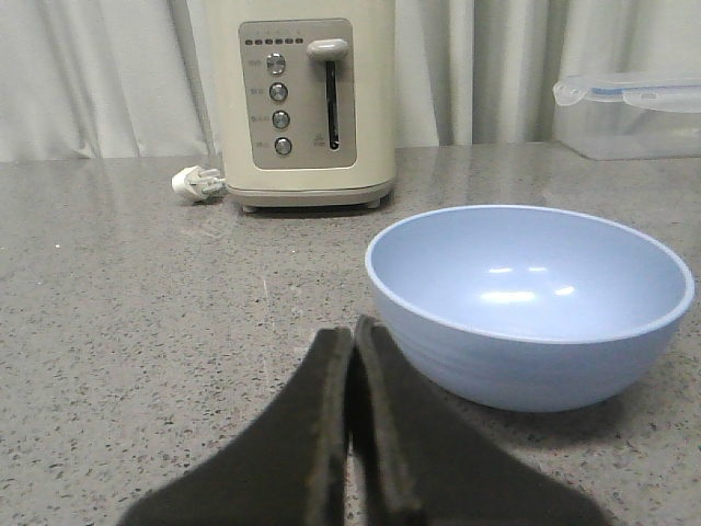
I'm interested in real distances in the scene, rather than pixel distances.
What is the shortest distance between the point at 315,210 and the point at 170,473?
0.958 feet

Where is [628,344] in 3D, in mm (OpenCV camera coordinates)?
(92, 35, 180)

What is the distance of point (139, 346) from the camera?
285 mm

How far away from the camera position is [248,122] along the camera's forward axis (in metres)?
0.42

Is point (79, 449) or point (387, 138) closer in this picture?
point (79, 449)

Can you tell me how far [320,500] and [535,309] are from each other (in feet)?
0.81

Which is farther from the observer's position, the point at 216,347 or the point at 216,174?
the point at 216,174

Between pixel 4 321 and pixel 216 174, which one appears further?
pixel 216 174

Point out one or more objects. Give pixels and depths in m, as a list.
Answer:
- pale periwinkle blue bowl (528,301): 0.292 m

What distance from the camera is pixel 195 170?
494 millimetres

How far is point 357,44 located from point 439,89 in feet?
0.97

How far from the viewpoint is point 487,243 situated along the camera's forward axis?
30.0 cm

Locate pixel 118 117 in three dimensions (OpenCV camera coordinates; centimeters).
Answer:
(-29.2, -15.1, 67.8)

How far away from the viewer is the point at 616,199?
467mm

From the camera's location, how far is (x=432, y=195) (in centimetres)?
49.8

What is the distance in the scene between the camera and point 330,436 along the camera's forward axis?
0.07m

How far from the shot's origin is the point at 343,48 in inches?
15.02

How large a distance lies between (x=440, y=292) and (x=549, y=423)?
0.09m
